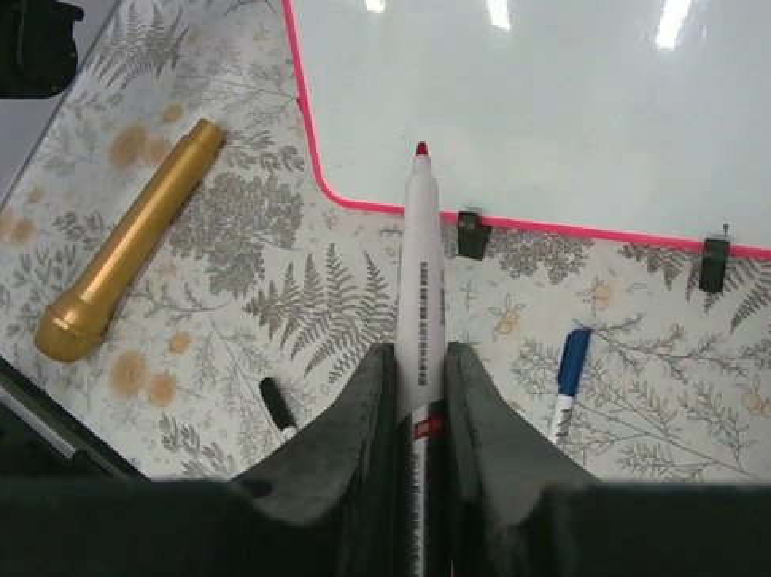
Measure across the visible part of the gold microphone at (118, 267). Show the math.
Real span ≈ 23.1 cm
Edge pixels: (48, 356), (223, 134)
Span in pixels = √((223 - 48)² + (356 - 134)²) = 283 px
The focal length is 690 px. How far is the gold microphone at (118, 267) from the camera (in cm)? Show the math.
Depth = focal length × real span / span in pixels = 690 × 23.1 / 283 = 56.3 cm
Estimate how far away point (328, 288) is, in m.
0.513
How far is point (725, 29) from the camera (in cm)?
33.3
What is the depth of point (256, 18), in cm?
62.6
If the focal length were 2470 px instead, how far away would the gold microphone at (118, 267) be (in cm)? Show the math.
Depth = focal length × real span / span in pixels = 2470 × 23.1 / 283 = 201.6 cm
